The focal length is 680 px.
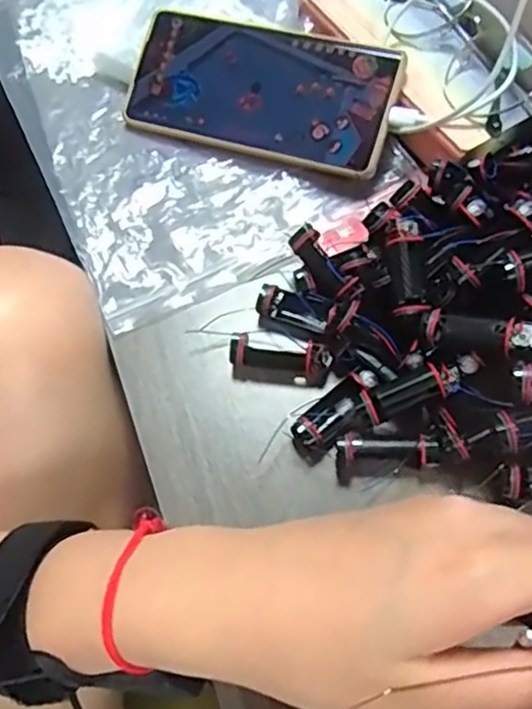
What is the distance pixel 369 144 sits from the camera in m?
0.381

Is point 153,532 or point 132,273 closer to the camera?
point 153,532

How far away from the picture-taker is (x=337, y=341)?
0.339 metres

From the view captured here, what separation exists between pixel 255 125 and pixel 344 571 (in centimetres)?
28.0

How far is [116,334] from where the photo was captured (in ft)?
1.196

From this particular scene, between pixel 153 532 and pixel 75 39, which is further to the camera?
pixel 75 39

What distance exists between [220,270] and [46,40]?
0.228 m

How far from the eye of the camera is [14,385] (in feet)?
1.038

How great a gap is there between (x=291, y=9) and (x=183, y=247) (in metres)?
0.170

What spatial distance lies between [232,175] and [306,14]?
0.118 metres

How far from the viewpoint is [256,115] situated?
399 mm

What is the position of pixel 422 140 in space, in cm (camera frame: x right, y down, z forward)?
(8.7, -11.9, 37.3)

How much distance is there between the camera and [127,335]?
36.3 centimetres

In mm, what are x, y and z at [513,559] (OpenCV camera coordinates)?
(70, 58, 194)

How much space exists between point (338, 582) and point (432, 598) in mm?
28

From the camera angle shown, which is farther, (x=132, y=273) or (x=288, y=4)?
(x=288, y=4)

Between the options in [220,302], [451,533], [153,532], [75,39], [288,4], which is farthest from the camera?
[75,39]

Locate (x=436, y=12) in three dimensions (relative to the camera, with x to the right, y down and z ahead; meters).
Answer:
(0.100, -0.200, 0.391)

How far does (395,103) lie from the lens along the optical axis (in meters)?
0.382

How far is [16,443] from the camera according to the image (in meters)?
0.321

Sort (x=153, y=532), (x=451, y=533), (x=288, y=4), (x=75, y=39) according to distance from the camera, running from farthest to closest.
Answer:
(x=75, y=39), (x=288, y=4), (x=153, y=532), (x=451, y=533)

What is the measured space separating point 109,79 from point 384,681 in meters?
0.389

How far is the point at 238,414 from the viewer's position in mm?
348
